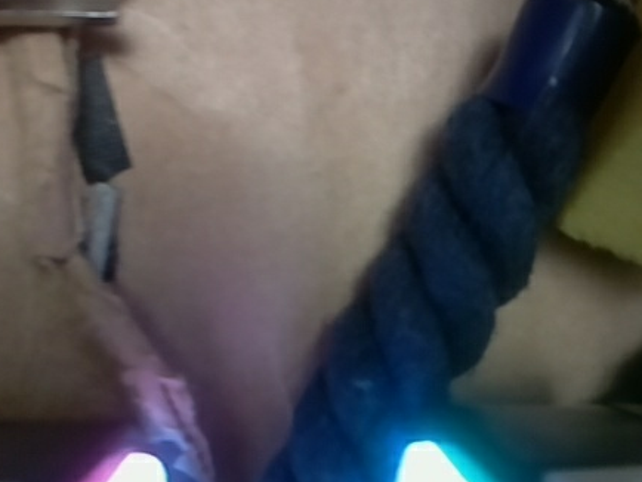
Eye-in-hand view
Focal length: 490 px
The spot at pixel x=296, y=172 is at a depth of 6.3 cm.
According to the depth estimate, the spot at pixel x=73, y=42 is 5.2 cm from the camera.
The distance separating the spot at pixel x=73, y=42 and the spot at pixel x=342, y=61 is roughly 3.2 cm.
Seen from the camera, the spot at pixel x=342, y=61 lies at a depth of 6.3 cm.
